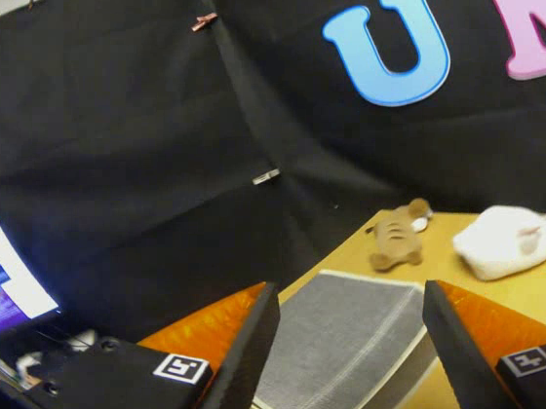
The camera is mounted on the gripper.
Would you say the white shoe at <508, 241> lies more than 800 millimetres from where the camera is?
No.
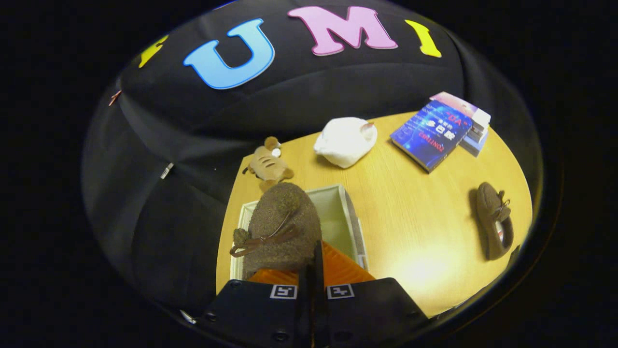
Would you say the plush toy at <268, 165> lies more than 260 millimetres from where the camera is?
Yes.
